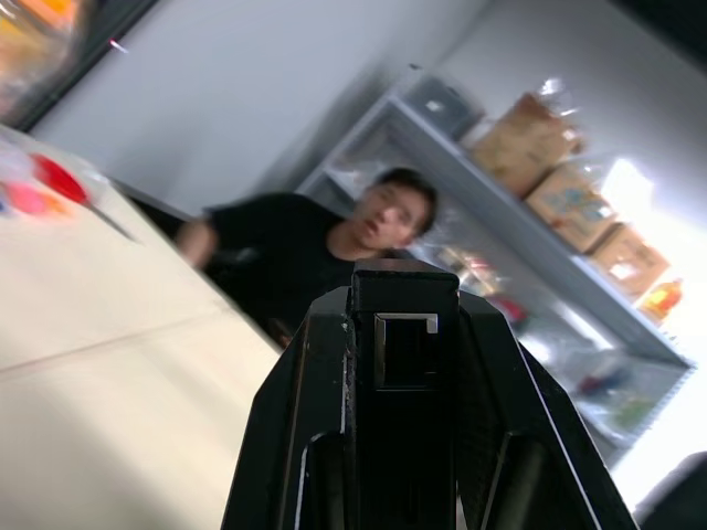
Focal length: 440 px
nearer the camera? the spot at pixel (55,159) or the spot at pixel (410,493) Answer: the spot at pixel (410,493)
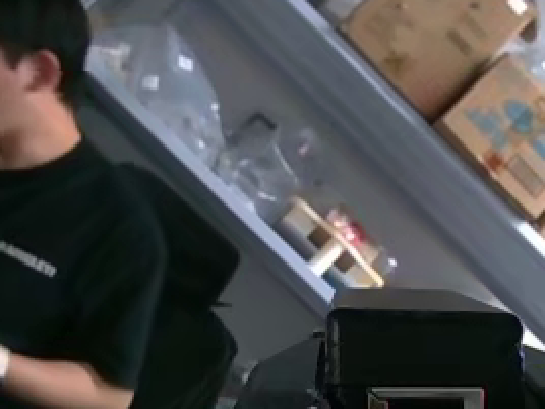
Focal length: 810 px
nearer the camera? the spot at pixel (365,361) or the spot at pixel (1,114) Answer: the spot at pixel (365,361)
